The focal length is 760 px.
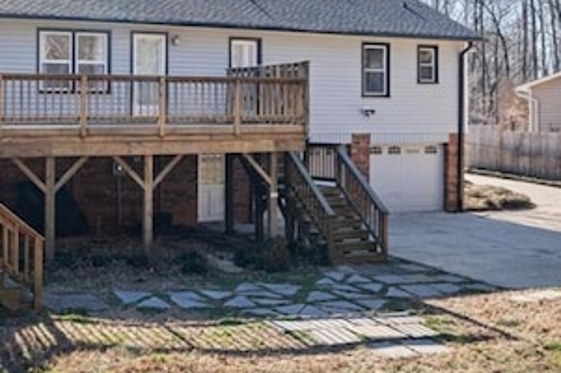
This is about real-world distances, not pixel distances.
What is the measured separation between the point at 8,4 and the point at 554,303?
10.2m

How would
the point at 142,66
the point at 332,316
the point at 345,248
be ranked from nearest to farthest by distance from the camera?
the point at 332,316 < the point at 345,248 < the point at 142,66

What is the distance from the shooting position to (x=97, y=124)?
12400 mm

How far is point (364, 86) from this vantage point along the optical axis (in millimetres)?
18096

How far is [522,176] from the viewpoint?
28.6 metres

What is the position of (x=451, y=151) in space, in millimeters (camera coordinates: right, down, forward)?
(4175, -882, 19590)

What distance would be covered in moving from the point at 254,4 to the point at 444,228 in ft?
21.0

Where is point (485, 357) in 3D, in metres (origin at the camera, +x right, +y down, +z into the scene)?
(1.89, 1.59, 7.63)

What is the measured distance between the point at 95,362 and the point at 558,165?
23.2 m

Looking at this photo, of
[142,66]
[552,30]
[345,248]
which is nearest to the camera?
[345,248]

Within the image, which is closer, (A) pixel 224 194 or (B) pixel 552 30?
(A) pixel 224 194

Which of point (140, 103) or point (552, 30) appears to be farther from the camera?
point (552, 30)

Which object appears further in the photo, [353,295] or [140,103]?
[140,103]

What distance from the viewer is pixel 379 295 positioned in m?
10.3

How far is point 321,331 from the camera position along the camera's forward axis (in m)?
8.34

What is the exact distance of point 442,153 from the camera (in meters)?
19.6

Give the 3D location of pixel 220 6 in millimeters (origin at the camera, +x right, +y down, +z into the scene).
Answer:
(-1299, -3926, 16431)

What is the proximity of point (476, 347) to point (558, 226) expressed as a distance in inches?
418

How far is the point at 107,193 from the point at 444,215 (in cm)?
839

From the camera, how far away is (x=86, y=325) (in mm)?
7837

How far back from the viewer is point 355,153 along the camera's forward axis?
18.1m

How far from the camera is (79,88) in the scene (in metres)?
12.5

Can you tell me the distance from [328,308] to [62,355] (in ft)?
12.0
